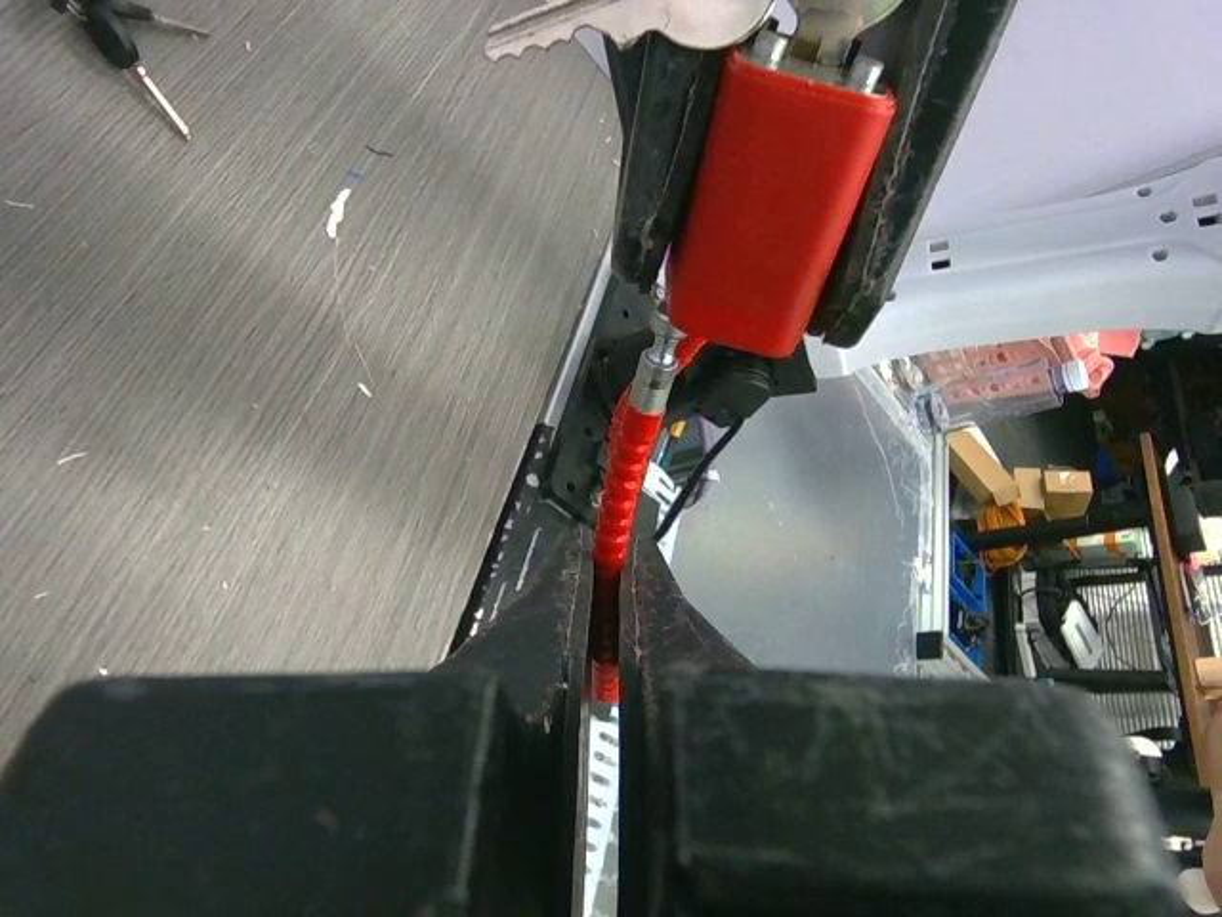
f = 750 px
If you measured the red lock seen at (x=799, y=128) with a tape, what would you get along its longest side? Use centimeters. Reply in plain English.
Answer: Measured end to end, the red lock seen at (x=799, y=128) is approximately 3.1 centimetres.
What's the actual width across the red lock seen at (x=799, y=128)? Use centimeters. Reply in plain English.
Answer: The red lock seen at (x=799, y=128) has a width of 1.7 centimetres.
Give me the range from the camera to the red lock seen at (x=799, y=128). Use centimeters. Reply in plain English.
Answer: The red lock seen at (x=799, y=128) appears at a camera distance of 7.5 centimetres.
